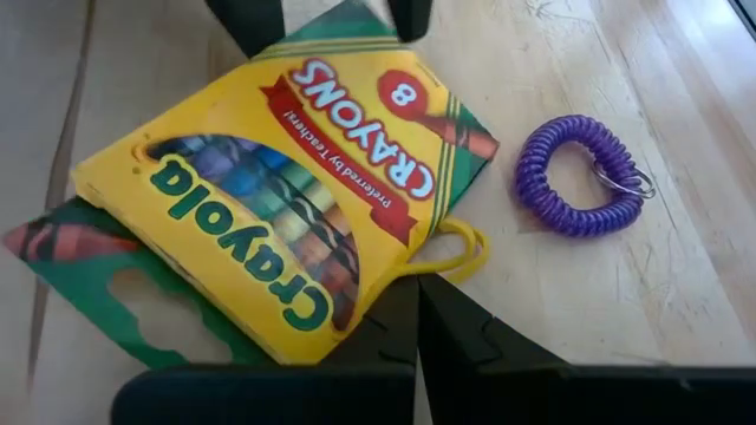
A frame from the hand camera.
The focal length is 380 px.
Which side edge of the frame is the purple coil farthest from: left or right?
left
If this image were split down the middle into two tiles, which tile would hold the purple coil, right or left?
right
